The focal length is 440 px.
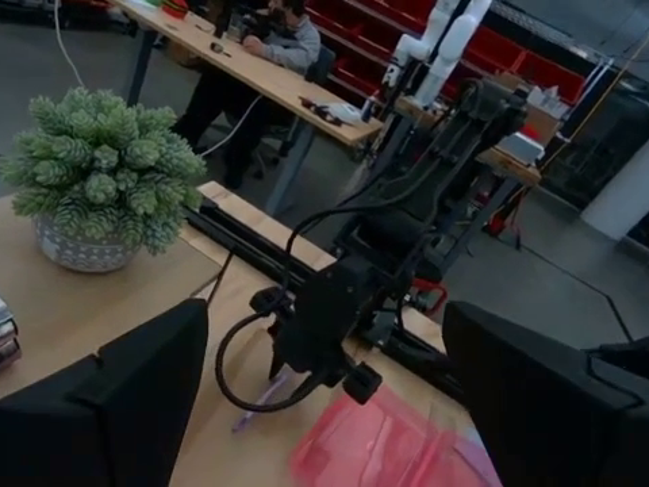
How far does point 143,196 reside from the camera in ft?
1.041

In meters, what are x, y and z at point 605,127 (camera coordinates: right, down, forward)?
(3.019, -1.249, 4.945)

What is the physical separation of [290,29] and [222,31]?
400 millimetres

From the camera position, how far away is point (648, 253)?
18.076 ft

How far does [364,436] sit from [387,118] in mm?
1942

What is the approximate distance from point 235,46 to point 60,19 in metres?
2.114

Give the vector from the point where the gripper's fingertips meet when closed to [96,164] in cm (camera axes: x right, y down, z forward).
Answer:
(-16.6, -7.7, 19.4)

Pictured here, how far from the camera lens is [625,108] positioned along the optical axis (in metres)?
4.835

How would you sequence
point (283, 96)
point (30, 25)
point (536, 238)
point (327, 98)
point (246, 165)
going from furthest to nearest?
point (536, 238) > point (30, 25) > point (246, 165) > point (327, 98) > point (283, 96)

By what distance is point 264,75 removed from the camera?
2215 millimetres

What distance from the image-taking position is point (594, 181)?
518.8 centimetres

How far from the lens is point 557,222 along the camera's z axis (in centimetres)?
540.1

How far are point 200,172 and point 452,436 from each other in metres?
0.527

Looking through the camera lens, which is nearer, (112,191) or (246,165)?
(112,191)

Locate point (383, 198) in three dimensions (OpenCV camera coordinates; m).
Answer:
(0.061, -0.048, 0.469)

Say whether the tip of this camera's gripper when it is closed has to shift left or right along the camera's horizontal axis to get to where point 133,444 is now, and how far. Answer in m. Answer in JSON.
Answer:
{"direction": "left", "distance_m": 0.031}

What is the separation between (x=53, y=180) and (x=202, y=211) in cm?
48.9

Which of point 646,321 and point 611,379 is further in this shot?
point 646,321

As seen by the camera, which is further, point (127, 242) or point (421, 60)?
point (421, 60)

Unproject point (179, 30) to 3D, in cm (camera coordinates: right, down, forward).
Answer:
(-78.2, -114.5, 229.8)

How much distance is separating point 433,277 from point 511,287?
141.3cm

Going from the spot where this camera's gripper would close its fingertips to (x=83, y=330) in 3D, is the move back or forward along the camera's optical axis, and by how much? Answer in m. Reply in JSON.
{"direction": "forward", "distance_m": 0.208}

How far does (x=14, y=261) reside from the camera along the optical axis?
0.332 metres

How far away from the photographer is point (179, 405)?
84mm

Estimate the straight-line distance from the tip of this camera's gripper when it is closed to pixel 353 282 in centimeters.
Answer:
30.0

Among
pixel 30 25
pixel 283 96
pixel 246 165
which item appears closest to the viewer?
pixel 283 96

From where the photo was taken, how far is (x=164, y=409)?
7.6cm
